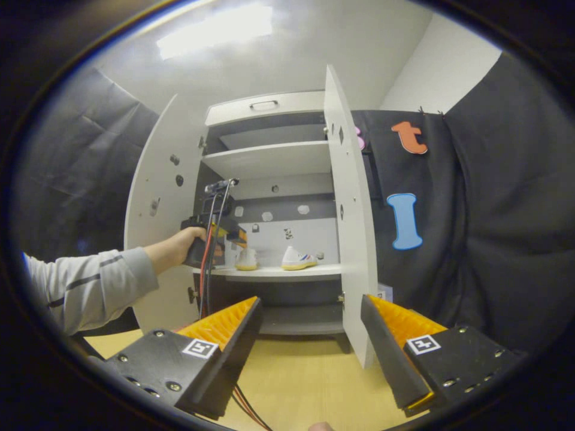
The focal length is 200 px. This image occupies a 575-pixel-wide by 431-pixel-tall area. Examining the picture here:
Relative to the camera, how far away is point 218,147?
0.79m

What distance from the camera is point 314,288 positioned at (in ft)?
2.29

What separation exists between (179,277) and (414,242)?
98.4cm

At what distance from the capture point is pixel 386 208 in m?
0.84

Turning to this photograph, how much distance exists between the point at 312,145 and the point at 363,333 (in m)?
0.64

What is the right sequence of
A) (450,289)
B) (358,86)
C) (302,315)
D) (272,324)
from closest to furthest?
(272,324)
(302,315)
(450,289)
(358,86)

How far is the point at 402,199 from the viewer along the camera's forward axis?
829 mm

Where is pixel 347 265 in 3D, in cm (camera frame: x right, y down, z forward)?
(12.8, 12.3, 38.7)

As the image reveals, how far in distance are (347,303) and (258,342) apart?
393mm

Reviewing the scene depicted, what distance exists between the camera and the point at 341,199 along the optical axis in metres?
0.43

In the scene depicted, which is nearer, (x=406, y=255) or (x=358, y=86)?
(x=406, y=255)

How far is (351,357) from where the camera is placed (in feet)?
1.27

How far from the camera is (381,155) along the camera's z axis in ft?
2.96

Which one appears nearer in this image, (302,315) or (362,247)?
(362,247)

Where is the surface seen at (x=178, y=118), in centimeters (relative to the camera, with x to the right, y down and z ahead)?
(-36.2, -35.0, 47.0)

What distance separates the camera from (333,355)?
1.361ft

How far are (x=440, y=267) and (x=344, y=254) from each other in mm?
741

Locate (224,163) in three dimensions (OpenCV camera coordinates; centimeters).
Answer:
(-26.1, -24.0, 73.7)

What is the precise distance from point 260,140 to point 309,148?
314mm

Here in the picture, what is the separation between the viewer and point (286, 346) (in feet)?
1.64

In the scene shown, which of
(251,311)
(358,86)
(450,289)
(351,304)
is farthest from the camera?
(358,86)

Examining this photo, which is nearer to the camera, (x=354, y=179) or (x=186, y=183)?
(x=354, y=179)

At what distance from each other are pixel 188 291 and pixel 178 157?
46.5 cm
